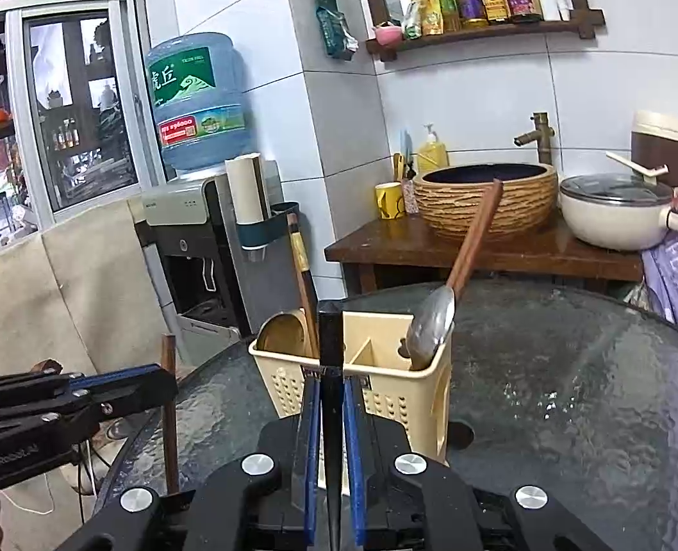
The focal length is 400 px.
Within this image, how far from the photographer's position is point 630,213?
61.1cm

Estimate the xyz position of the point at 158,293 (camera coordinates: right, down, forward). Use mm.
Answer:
(-583, 55, 1182)

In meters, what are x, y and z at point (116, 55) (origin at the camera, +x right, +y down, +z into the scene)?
(-0.707, -0.716, 0.977)

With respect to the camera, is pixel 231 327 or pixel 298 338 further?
pixel 231 327

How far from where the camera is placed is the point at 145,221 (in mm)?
1108

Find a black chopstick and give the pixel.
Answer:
(331,449)

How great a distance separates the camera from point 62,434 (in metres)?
0.107

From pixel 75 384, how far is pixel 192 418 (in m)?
0.346

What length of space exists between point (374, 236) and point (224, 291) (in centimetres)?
43.8

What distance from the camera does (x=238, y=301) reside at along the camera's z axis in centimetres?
105.2

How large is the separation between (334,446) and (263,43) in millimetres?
1141

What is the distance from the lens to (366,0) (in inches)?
44.28

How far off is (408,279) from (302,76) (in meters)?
0.651

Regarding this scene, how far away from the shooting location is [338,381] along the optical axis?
118mm

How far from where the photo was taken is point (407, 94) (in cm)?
122.2

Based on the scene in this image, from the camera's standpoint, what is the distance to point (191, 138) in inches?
37.45

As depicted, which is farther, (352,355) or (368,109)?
(368,109)

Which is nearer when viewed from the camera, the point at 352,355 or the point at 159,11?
the point at 352,355
